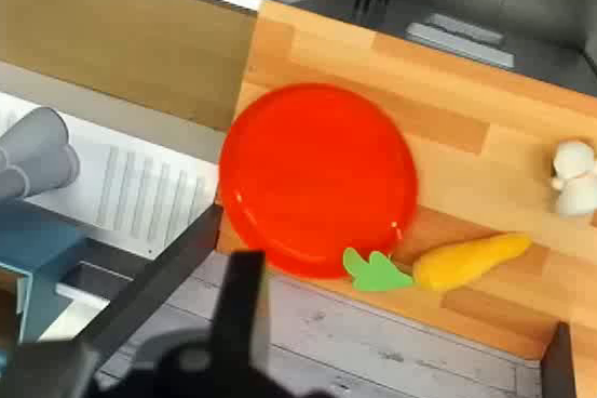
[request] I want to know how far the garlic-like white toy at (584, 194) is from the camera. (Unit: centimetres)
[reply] 65.8cm.
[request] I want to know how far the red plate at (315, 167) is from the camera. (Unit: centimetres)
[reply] 72.0cm.
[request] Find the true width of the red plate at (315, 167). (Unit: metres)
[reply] 0.175m.
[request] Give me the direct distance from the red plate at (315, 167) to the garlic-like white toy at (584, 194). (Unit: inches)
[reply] 9.3in.
